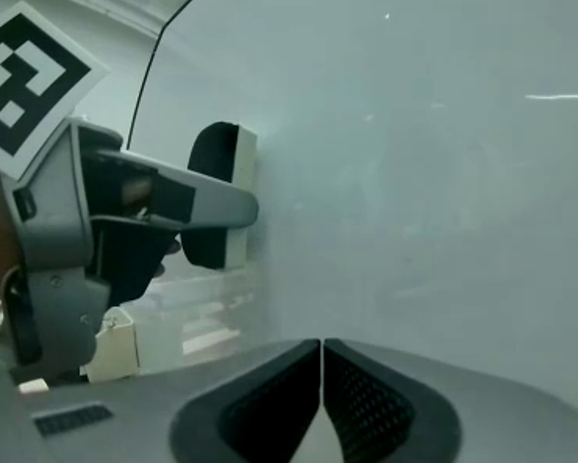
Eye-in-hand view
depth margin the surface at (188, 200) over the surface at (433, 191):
0.024 m
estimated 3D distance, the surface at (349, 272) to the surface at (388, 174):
0.062 m
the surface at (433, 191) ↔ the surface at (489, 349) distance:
0.087 m
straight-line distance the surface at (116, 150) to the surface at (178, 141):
0.218 m
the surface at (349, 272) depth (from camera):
0.136 m
